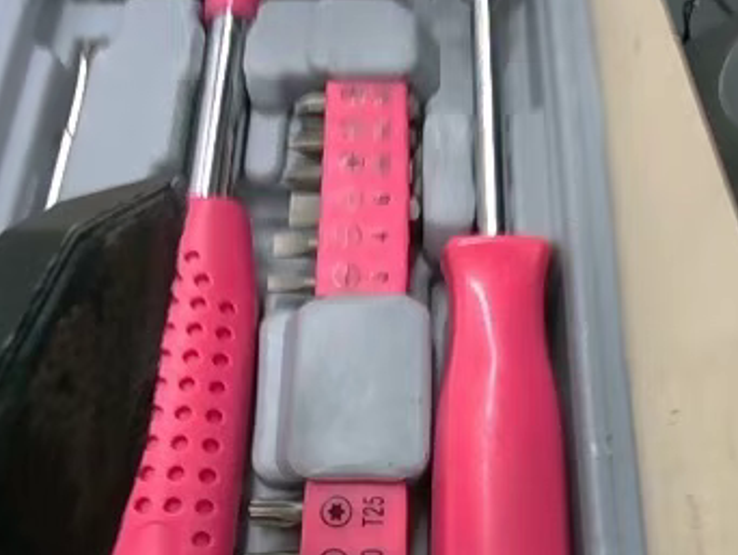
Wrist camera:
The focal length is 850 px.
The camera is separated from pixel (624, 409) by 13 cm.
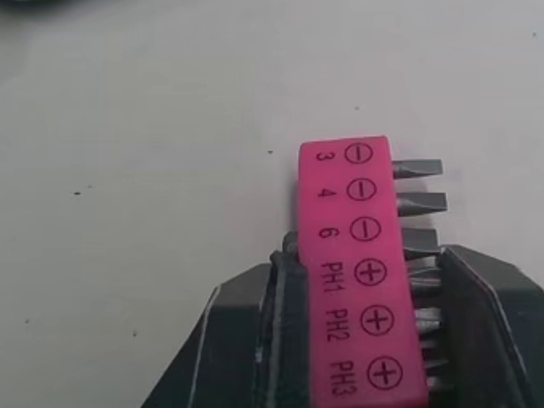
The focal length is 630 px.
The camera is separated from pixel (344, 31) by 14 cm.
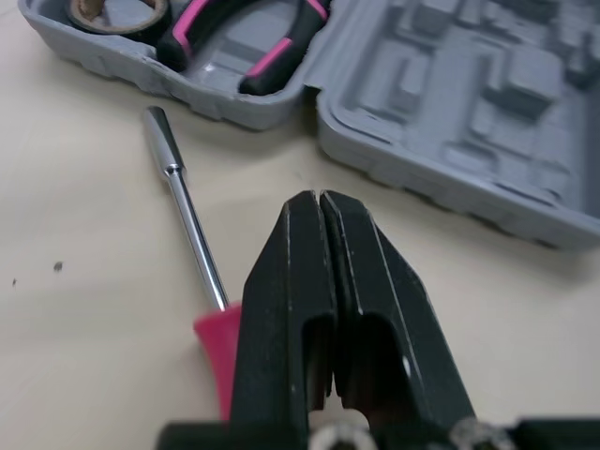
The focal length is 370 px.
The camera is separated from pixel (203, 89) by 15 cm.
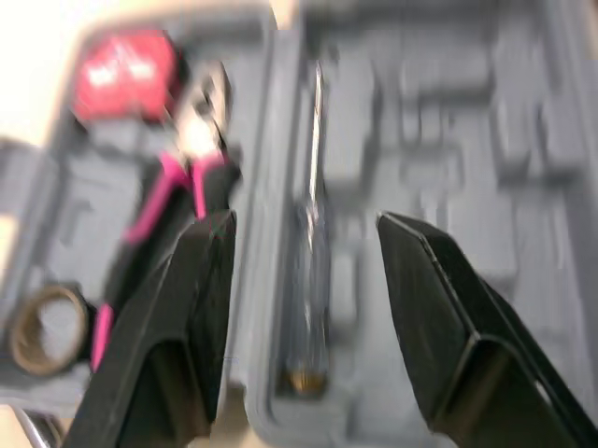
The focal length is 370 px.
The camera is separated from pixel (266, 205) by 17 cm.
